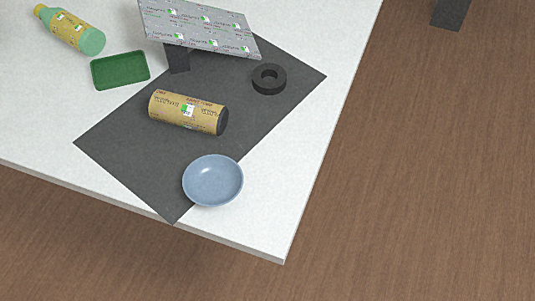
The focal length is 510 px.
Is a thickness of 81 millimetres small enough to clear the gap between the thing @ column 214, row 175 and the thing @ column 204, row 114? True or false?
False
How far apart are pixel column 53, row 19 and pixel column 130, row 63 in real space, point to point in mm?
173 millimetres
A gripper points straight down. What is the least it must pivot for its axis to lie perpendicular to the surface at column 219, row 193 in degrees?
1 degree
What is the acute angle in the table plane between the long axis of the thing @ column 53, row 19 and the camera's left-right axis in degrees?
36 degrees
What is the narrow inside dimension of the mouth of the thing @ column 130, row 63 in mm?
64 millimetres
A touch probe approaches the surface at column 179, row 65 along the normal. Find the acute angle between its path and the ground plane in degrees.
0 degrees
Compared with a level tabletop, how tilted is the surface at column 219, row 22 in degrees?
28 degrees
